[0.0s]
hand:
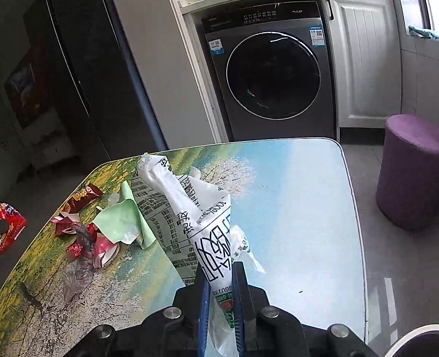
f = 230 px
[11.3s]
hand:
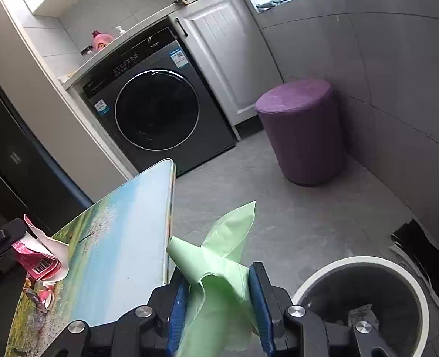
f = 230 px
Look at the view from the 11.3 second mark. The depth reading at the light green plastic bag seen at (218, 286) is 9.3 cm.
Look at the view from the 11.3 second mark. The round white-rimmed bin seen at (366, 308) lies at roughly 34.5 cm from the camera.
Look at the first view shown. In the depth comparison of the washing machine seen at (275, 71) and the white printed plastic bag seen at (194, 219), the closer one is the white printed plastic bag.
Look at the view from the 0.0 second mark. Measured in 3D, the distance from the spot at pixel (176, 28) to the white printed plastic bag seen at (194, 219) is 116.7 cm.
